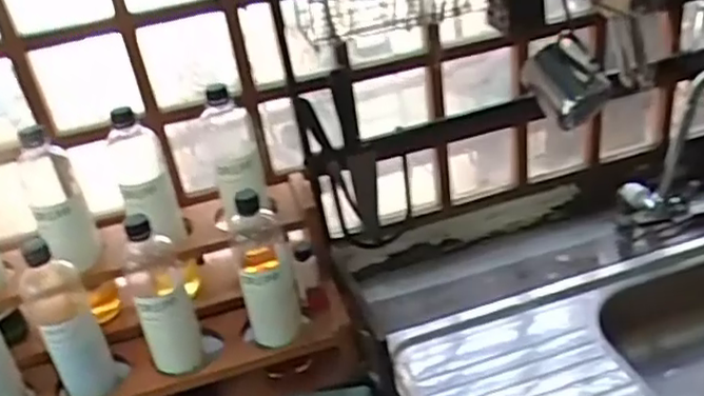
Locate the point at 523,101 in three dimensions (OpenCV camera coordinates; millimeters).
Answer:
(260, -146, 1089)

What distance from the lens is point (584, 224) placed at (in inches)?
47.30

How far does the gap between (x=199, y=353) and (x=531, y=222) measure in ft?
1.975

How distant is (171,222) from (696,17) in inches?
32.00

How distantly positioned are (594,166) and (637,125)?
0.316 ft

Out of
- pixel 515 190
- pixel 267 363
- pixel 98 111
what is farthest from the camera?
pixel 515 190

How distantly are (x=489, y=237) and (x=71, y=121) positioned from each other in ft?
2.270

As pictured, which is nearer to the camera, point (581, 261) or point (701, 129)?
point (581, 261)

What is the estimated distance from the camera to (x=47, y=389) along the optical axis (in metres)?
0.941

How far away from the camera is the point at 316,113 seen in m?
1.035

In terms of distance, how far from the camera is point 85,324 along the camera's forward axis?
0.883 m

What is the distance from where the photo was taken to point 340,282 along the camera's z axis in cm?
102.3

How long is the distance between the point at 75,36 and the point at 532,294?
0.764 metres

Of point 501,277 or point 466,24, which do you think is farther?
point 501,277

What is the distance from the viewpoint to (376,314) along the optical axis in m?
1.062

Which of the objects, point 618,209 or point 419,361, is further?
point 618,209

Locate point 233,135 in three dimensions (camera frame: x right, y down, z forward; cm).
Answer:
(-16.3, -8.6, 98.9)

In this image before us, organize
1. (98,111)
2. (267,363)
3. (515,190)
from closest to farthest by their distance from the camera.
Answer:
(267,363) < (98,111) < (515,190)

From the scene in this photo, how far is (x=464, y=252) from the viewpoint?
1.203m

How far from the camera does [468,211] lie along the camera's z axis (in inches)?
47.05

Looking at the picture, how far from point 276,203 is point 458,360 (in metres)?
0.351

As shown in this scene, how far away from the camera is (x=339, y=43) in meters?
0.955

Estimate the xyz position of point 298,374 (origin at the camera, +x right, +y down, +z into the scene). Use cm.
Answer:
(-7.2, 23.9, 97.1)
